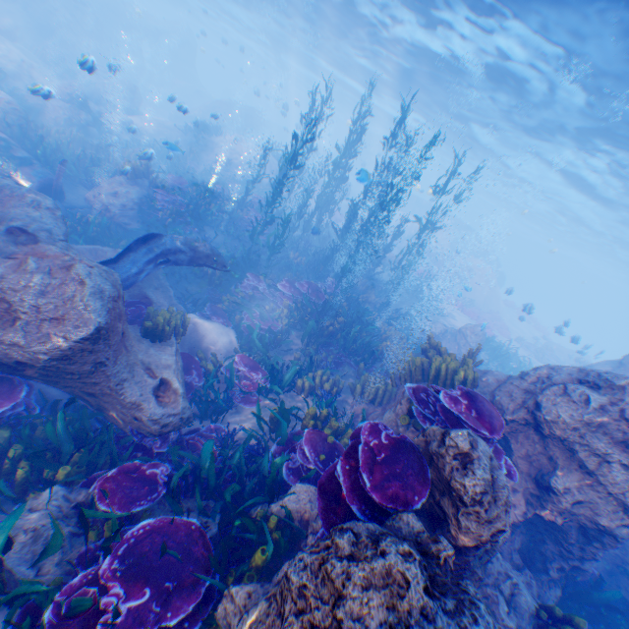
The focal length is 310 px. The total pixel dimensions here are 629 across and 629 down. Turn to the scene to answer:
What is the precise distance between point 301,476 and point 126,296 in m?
5.81

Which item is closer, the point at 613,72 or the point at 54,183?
the point at 54,183

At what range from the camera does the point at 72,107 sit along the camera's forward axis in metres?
16.5

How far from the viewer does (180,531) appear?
342 centimetres

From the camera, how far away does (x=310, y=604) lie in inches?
86.4

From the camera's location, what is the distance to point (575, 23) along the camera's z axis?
10719 mm

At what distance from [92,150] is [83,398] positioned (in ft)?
50.9

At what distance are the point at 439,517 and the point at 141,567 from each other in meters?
3.09

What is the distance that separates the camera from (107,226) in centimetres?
1047

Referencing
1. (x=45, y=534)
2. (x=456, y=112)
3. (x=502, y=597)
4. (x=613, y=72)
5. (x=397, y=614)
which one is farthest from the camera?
(x=456, y=112)

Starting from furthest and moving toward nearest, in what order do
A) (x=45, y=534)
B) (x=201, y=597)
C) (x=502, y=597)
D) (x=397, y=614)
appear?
(x=502, y=597)
(x=45, y=534)
(x=201, y=597)
(x=397, y=614)

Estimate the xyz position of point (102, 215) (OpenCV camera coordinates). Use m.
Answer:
(-7.42, -3.46, 11.02)

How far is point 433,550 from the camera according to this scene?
2465 mm

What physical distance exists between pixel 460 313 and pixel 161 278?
71.5 feet

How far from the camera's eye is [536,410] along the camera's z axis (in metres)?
5.67

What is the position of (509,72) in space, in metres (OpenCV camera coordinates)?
(9.69, -12.04, 15.62)

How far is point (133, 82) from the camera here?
115ft

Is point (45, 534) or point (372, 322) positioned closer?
point (45, 534)

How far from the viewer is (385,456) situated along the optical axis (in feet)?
11.4

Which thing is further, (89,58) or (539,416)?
(89,58)

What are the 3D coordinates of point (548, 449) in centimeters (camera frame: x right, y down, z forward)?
(419, 241, 562)

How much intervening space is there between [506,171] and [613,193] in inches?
479

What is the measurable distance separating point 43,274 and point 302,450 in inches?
188
